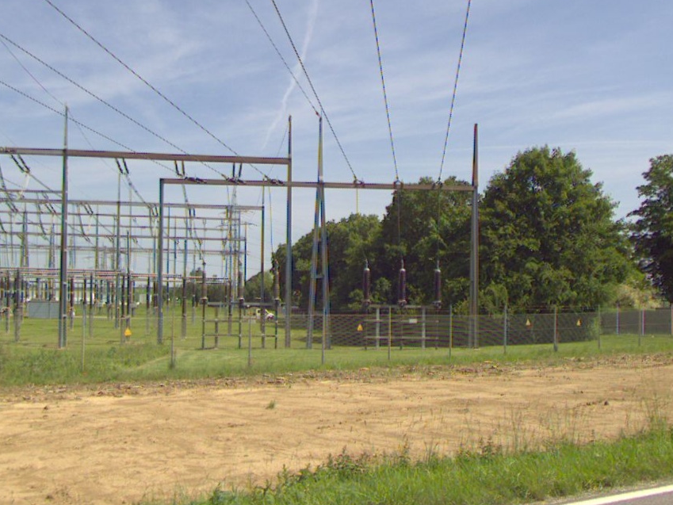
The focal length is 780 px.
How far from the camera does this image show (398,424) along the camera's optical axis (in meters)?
12.3

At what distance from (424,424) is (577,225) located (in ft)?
142

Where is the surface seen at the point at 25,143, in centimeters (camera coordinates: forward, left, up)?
(6006, 2461, 827)

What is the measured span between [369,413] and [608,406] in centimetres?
470

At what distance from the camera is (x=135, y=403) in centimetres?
1530

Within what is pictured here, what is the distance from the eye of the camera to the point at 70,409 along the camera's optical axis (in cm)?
1409

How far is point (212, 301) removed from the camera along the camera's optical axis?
42574mm

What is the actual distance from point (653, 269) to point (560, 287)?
13.2 metres

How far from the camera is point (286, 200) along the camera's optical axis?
63.2 metres

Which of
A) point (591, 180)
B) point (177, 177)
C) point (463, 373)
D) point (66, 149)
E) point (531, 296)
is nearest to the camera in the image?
point (463, 373)

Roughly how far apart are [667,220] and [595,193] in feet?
21.0

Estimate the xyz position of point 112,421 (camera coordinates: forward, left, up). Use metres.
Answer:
(12.48, 3.70, -2.67)

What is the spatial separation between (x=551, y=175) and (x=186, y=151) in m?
27.6

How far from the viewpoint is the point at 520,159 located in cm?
5599

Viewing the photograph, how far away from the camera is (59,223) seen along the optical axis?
60.2 metres

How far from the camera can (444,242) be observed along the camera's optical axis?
5742 cm

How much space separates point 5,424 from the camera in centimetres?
1201

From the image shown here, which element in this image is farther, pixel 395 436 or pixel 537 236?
pixel 537 236

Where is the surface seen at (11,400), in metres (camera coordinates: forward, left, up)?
(15.99, 6.93, -3.03)

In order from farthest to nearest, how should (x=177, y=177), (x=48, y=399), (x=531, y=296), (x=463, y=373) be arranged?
(x=531, y=296) → (x=177, y=177) → (x=463, y=373) → (x=48, y=399)

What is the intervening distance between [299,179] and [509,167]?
60.1 ft

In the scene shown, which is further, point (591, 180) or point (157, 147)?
point (157, 147)

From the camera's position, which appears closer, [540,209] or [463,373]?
[463,373]
